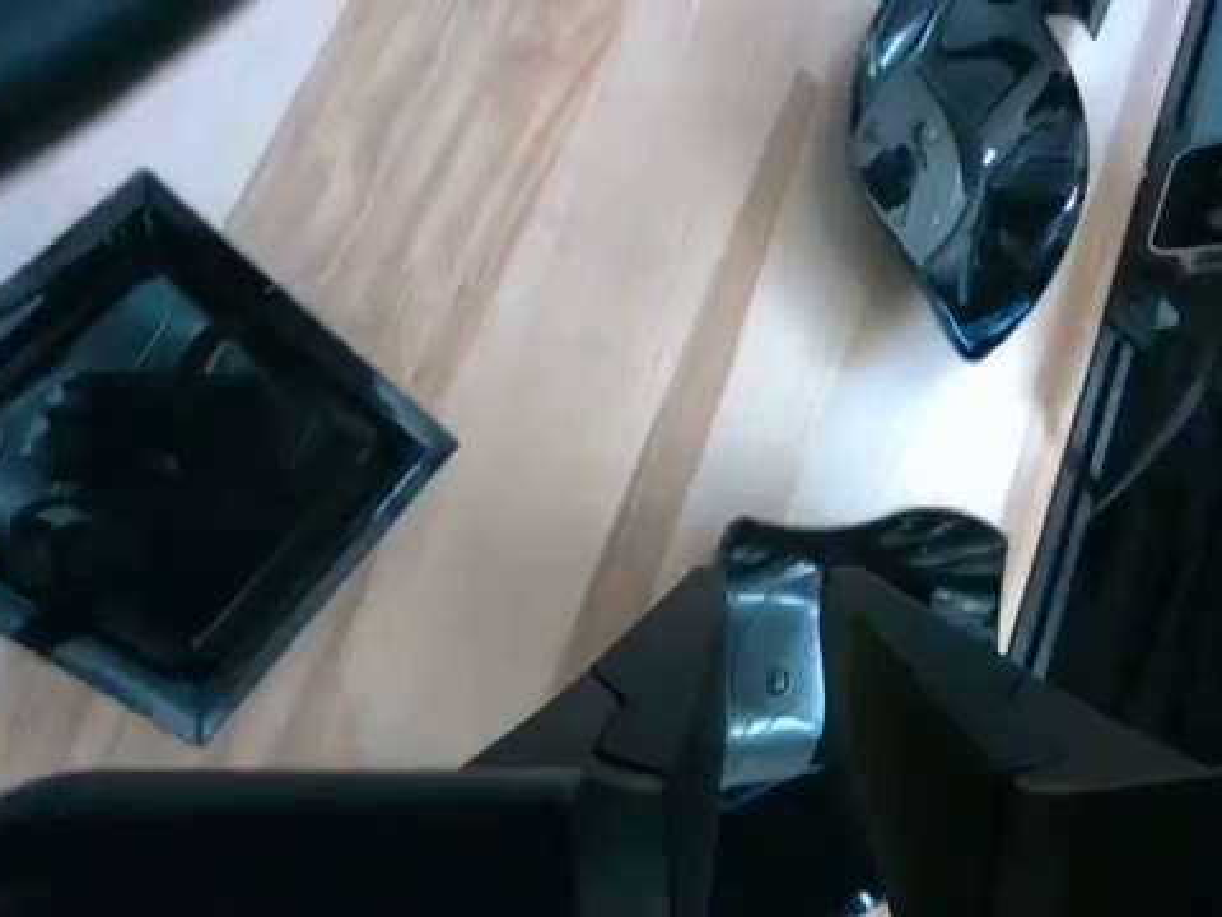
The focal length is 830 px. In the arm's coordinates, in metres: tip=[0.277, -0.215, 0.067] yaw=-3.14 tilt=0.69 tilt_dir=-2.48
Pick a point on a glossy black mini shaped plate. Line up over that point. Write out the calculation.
Glossy black mini shaped plate: pixel (161, 457)
Where the gripper would land: (559, 573)
Error right in the image ≈ -0.071 m
Error up in the image ≈ 0.022 m
Image right, in the arm's axes = (cos(yaw), sin(yaw)) = (cos(-3.14), sin(-3.14)) = (-1.000, -0.002)
Image up, in the arm's axes = (-sin(yaw), cos(yaw)) = (0.002, -1.000)
Move = error right × image right + error up × image up = -0.071 × (-1.000, -0.002) + 0.022 × (0.002, -1.000) = (0.071, -0.022) m
New position = tip + move = (0.277, -0.215) + (0.071, -0.022) = (0.348, -0.237) m
Length of the move = √(0.071² + (-0.022)²) = 0.074 m
Already lined up (within 0.02 m)? 0.074 ≥ 0.02, so no
